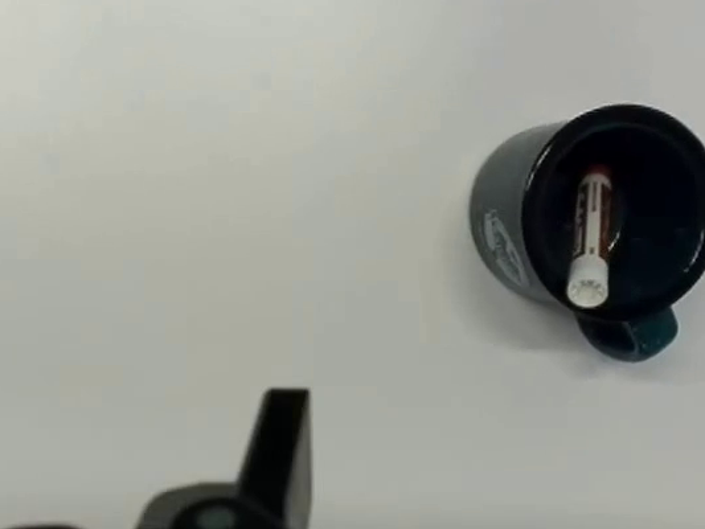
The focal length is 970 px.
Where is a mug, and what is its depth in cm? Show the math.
Position in the image: (621, 138)
Edge pixels: (543, 302), (672, 118)
Size in the image = sqrt((672 - 543)^2 + (302 - 118)^2) = 225 px
Physical size: about 10.7 cm
Depth = focal length * physical size / size in the image = 970 * 10.7 / 225 = 46.1 cm
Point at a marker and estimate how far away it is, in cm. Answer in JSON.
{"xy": [591, 274], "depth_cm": 44.1}
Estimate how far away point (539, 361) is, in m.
0.560
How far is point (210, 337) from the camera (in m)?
0.513
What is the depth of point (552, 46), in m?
0.539
